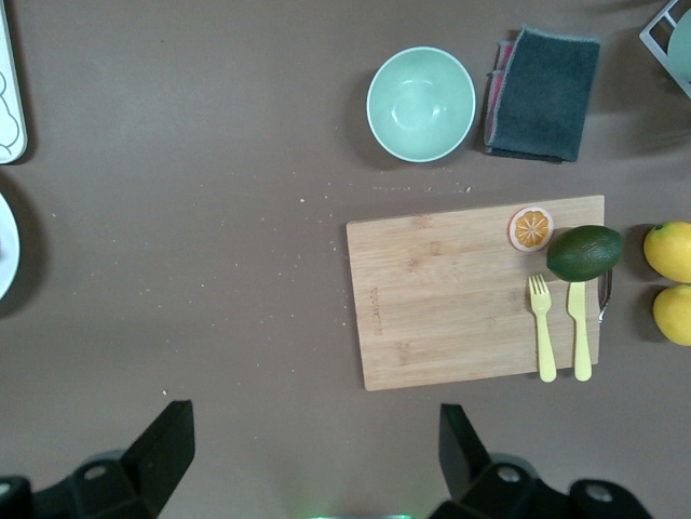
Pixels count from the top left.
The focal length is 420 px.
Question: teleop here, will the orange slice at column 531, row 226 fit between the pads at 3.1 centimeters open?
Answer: No.

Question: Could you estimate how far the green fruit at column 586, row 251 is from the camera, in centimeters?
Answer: 48.0 centimeters, roughly.

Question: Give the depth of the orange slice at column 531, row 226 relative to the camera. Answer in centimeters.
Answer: About 52.6 centimeters.

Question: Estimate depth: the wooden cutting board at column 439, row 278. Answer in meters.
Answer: Its depth is about 0.544 meters.

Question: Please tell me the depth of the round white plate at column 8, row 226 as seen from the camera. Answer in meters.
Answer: About 0.505 meters.

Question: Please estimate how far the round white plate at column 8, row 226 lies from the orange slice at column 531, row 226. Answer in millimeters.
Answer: Best guess: 647 millimeters.

